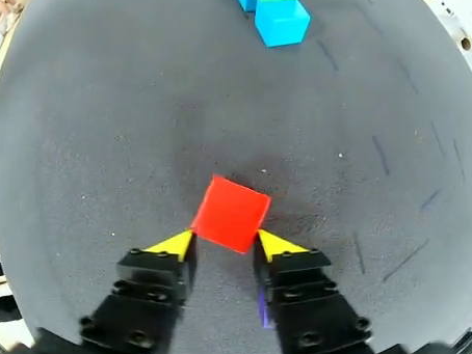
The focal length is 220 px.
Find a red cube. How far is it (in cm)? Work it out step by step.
Pixel: (232, 210)
Edge pixels: (201, 203), (259, 227)
Size in pixels = √((259 − 201)² + (227 − 203)²) = 63 px
True size ≈ 2.8 cm
Distance from the camera = focal length × true size ÷ size in pixels = 220 × 2.8 ÷ 63 = 9.8 cm
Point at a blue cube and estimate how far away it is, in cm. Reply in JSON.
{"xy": [283, 20], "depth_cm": 12.8}
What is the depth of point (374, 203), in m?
0.13
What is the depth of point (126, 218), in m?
0.13
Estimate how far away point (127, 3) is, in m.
0.17
